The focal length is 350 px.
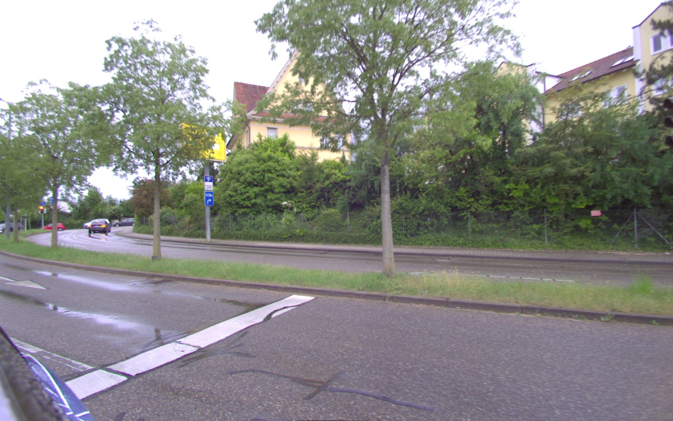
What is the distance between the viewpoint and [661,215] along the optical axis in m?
13.1

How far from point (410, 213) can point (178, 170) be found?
1070 cm

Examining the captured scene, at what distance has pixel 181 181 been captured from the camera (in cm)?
1044

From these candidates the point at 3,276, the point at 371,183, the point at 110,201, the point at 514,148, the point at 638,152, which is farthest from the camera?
the point at 110,201

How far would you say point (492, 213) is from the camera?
15649mm

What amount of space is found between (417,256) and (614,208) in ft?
25.2

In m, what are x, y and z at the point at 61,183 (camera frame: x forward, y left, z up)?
(15.43, 11.92, 1.11)

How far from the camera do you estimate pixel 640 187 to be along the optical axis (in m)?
13.1

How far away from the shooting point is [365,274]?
10252 mm

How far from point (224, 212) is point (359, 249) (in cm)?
1240

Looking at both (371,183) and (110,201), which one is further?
(110,201)

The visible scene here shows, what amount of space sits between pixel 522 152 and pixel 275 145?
17.5 m

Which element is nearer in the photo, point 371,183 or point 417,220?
point 417,220

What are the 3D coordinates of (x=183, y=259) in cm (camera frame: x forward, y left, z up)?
(1491, 628, -209)

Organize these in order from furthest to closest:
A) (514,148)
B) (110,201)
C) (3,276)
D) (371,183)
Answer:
(110,201) > (371,183) > (514,148) > (3,276)

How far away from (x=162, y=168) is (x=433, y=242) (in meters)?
11.8

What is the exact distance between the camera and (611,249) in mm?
13691

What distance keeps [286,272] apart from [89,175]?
29.6 ft

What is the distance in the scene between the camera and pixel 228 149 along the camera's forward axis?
1075cm

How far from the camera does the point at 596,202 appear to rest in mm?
13712

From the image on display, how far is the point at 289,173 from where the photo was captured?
25257mm

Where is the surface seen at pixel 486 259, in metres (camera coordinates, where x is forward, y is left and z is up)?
(14.11, -6.27, -1.95)
